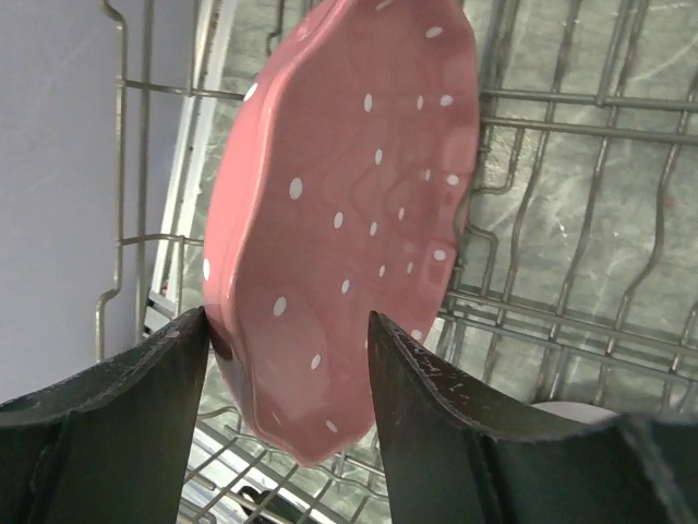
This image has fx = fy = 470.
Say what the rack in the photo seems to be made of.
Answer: Metal wire, possibly coated.
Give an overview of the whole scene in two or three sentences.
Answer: A gripper with two dark fingers is positioned at a pink, white-dotted dish standing upright in a wire rack. Below the rack is a mottled grey-green surface, and a plain greyish panel is on the left. Part of a white object peeks out near the right-hand finger.
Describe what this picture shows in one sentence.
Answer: A pink dish with white polka dots and a wavy rim stands in a wire rack, with a dark gripper's two fingers at its near edge.
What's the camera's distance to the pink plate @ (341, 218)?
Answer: About 18.1 cm
